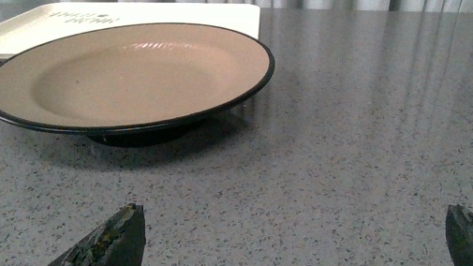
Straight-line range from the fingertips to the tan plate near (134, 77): twenty-nine centimetres.
